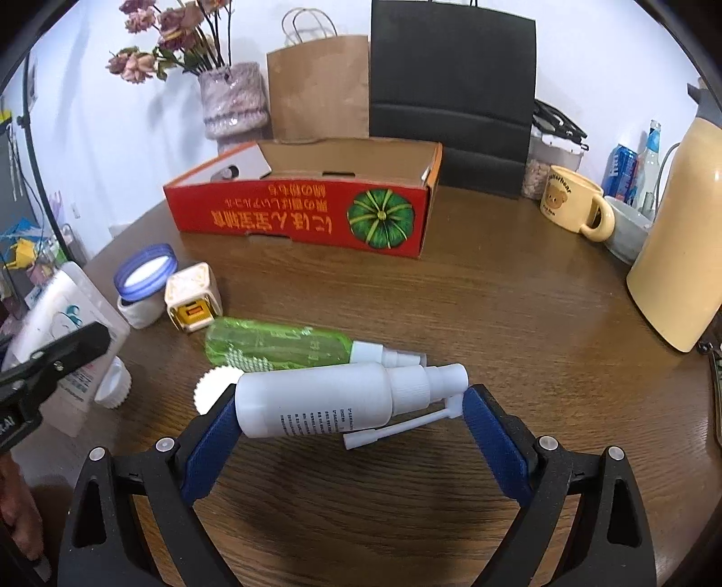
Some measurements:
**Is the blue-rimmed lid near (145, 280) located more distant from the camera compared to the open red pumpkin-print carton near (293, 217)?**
no

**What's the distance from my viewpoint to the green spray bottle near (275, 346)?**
~14.6 centimetres

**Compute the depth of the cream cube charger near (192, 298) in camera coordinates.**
~17.2 centimetres

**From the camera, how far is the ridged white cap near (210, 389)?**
~13.6 centimetres

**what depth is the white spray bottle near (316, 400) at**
~9.6 centimetres

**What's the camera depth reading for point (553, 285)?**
~21.9 centimetres

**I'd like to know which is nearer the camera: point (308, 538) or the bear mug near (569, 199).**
point (308, 538)

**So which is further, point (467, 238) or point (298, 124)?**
point (298, 124)

